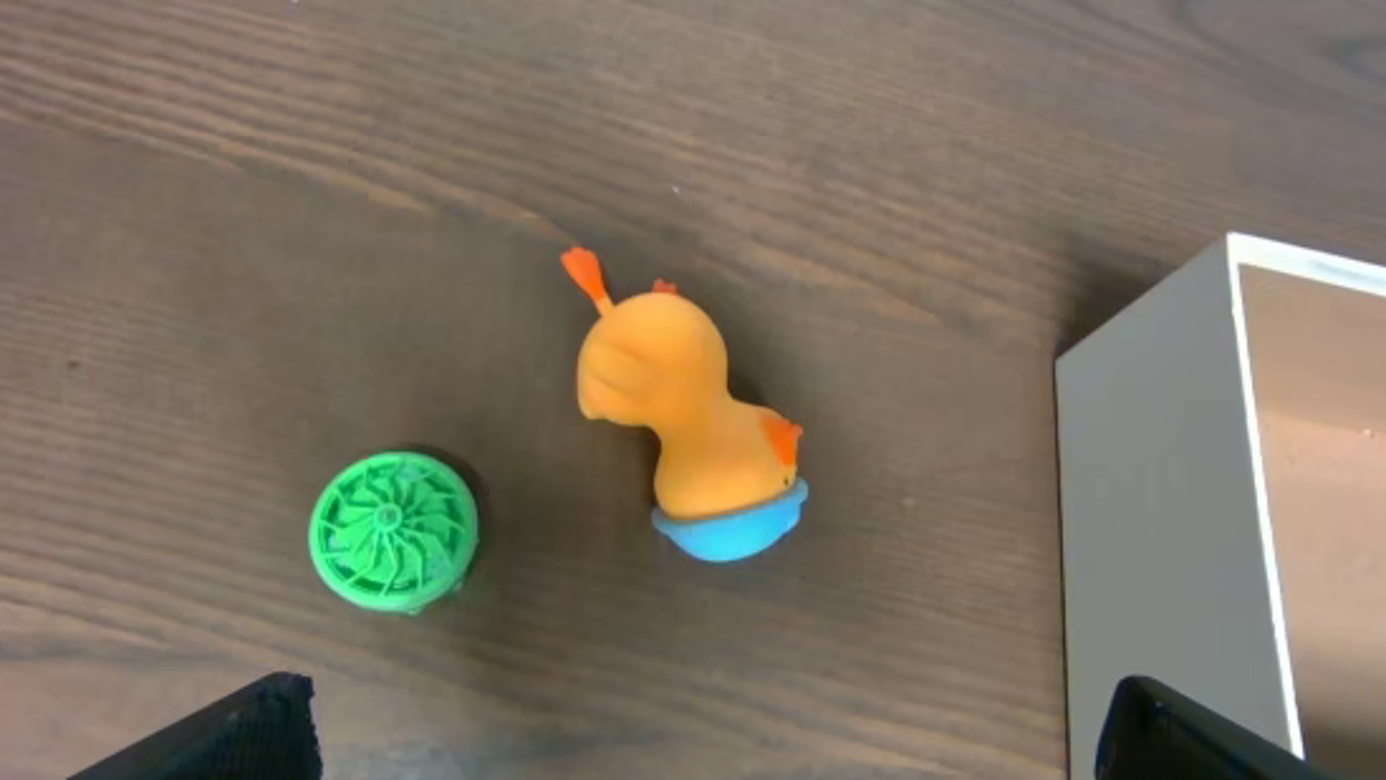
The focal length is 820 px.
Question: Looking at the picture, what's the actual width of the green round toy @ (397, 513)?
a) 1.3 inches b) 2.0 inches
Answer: b

